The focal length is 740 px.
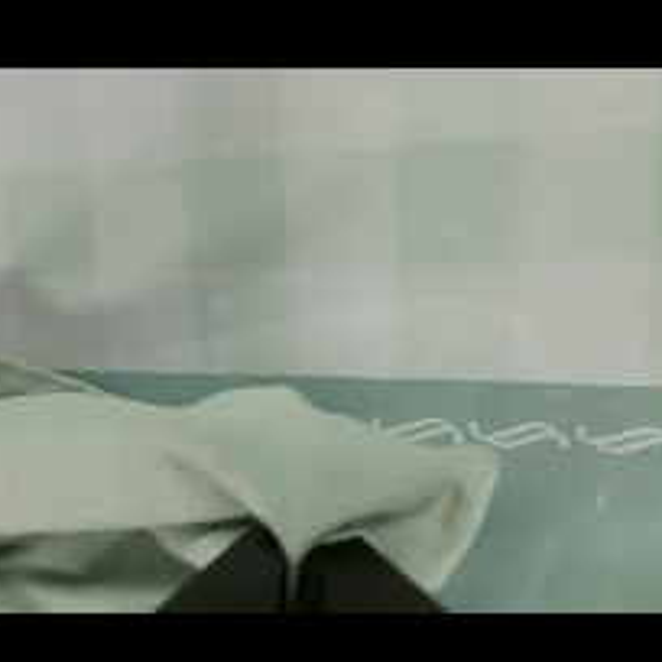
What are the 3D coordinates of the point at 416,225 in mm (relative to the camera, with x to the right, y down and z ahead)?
(29, -36, 259)

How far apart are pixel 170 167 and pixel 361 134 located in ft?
0.240

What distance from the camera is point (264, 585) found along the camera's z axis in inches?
5.47

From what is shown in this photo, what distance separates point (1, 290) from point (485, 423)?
0.205 metres

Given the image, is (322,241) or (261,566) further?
(322,241)

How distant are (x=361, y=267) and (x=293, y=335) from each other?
0.037 metres

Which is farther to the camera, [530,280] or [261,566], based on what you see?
[530,280]

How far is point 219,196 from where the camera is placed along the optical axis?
27.6 centimetres

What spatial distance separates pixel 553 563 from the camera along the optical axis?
27.0 centimetres

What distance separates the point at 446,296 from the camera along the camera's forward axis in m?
0.261

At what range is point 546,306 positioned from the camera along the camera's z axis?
9.95 inches

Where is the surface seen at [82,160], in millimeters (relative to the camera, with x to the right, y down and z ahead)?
(-96, -66, 287)

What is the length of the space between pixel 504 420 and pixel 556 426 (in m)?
0.017

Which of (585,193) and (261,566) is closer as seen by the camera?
(261,566)

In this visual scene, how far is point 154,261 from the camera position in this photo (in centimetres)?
28.9

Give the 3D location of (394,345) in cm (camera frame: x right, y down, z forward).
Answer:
(2.3, 0.5, 27.0)

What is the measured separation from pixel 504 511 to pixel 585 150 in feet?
0.413

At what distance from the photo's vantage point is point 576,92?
23.8 cm

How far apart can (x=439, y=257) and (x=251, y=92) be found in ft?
0.287

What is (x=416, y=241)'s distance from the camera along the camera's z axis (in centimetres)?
26.0

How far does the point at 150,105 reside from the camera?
10.85 inches
